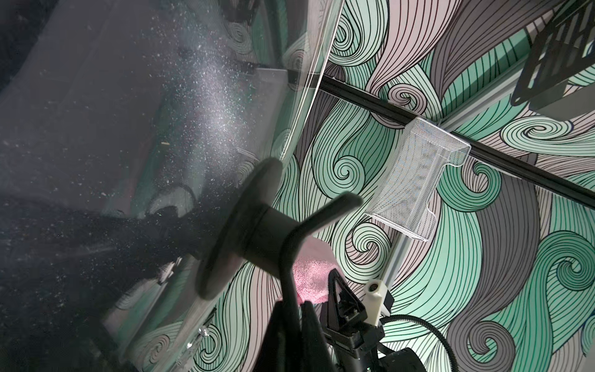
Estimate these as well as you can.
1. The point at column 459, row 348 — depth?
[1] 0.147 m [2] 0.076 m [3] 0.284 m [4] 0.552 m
4
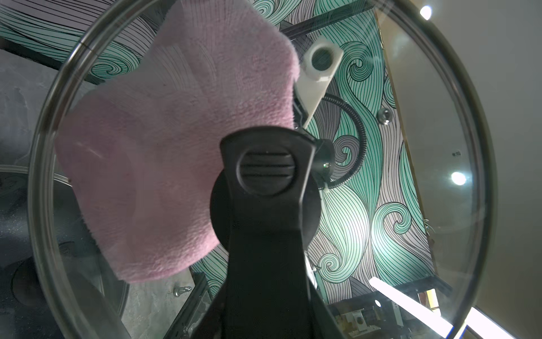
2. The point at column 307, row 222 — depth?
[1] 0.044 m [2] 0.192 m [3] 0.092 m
3
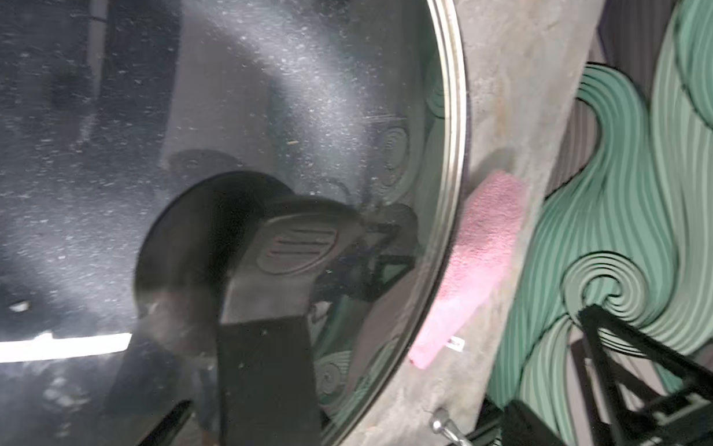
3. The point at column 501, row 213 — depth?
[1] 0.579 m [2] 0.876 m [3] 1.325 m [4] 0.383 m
4
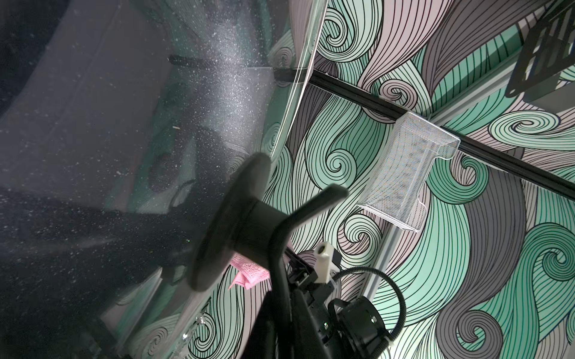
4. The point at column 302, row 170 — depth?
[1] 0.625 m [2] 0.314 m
1
